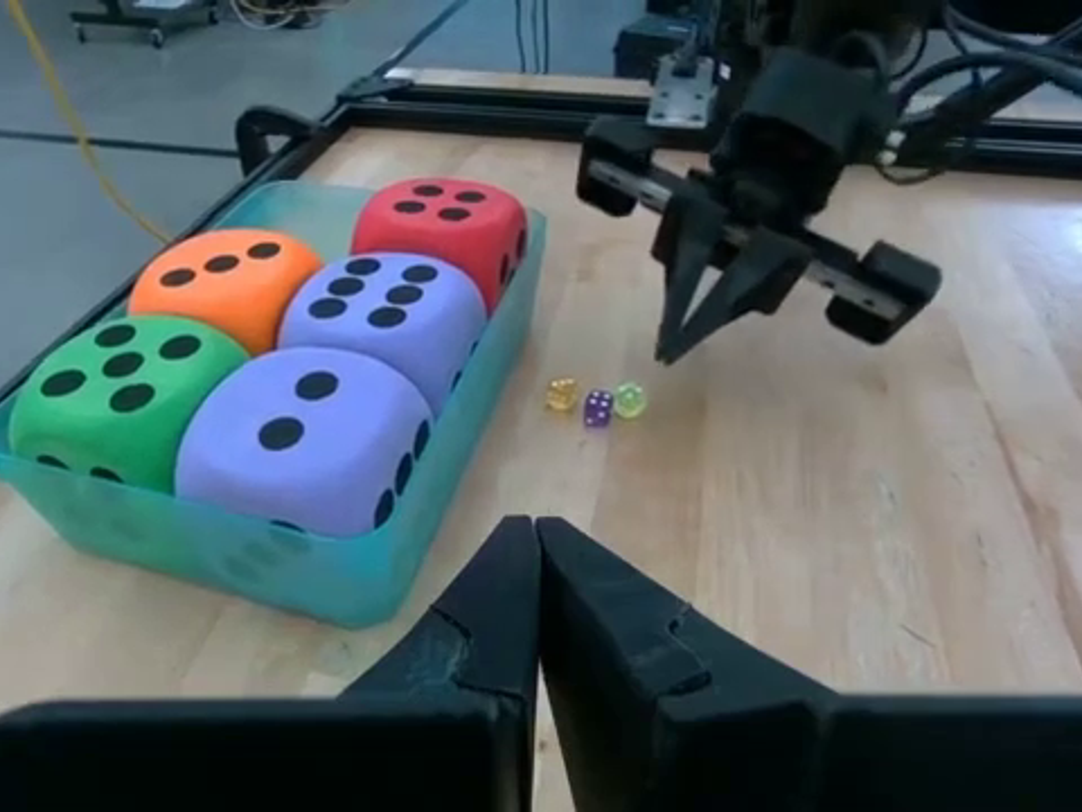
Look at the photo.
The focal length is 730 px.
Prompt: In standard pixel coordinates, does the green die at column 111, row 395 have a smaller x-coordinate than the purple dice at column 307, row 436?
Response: Yes.

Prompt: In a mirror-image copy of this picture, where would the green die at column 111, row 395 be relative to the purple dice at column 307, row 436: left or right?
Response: Right.

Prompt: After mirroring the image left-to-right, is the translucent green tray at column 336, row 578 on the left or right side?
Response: Right.

